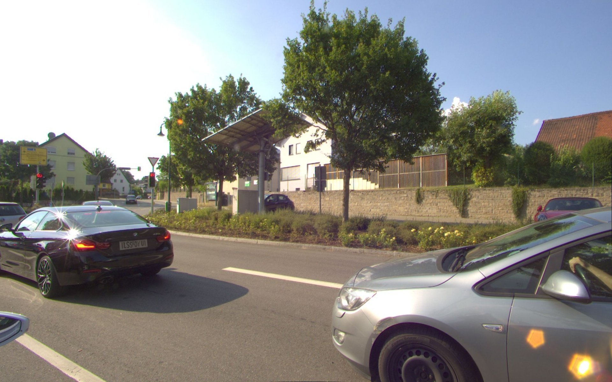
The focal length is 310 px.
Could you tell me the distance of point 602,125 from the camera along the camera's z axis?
32.0m

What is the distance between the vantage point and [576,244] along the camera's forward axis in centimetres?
184

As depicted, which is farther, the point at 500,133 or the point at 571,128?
the point at 571,128

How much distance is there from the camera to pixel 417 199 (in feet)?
76.7

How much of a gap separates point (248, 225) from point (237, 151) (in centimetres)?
694

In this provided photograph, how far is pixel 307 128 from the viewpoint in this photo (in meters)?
11.7

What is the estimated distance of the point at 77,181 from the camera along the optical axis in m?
60.3

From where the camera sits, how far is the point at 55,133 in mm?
62925

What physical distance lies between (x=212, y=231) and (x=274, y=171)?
7587 mm

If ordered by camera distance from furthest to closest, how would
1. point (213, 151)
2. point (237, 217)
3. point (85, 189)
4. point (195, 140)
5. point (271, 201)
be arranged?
1. point (85, 189)
2. point (271, 201)
3. point (213, 151)
4. point (195, 140)
5. point (237, 217)

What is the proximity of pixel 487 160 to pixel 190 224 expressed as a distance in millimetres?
19672

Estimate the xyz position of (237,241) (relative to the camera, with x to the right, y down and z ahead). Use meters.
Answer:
(-2.47, 1.54, 11.25)

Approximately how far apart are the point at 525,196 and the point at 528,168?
2118mm

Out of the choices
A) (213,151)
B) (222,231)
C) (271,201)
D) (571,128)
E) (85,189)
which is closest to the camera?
(222,231)

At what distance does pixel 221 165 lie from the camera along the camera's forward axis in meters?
18.6

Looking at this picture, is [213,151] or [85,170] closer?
[213,151]

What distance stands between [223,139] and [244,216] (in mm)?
4033

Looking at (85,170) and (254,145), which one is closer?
(254,145)

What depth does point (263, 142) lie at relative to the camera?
15177 millimetres

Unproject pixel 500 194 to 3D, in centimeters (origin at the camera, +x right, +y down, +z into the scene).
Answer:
(1202, -17, 1938)

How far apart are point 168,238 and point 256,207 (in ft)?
33.8

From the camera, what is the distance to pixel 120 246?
4996mm

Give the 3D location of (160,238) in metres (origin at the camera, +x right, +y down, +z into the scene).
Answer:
(-2.61, 0.73, 5.60)
